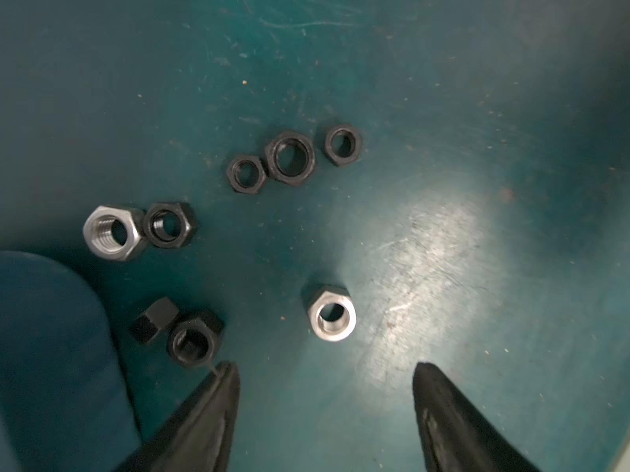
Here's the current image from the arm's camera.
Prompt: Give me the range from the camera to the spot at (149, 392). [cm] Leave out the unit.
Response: 15.0

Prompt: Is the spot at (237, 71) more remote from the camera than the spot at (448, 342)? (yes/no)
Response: no

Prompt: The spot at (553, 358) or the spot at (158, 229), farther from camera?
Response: spot at (553, 358)

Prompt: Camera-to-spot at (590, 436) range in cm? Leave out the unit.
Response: 16.4

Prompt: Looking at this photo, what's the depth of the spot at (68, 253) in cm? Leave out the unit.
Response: 13.7

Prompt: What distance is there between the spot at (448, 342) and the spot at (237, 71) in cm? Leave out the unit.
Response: 17.6

